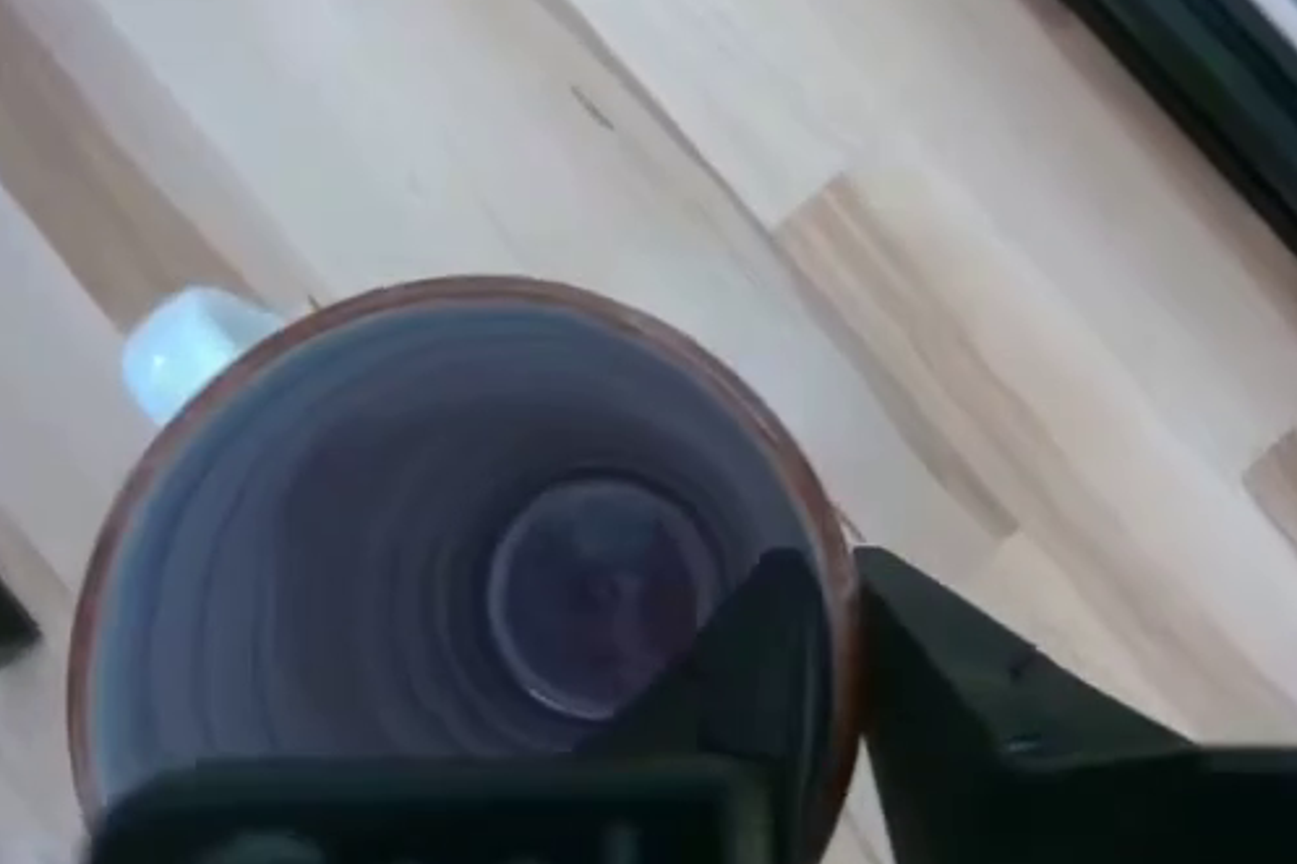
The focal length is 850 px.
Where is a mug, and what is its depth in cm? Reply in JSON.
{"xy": [463, 492], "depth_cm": 13.3}
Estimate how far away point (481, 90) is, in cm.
20.4
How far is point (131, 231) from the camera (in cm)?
19.8
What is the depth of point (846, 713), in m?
0.085
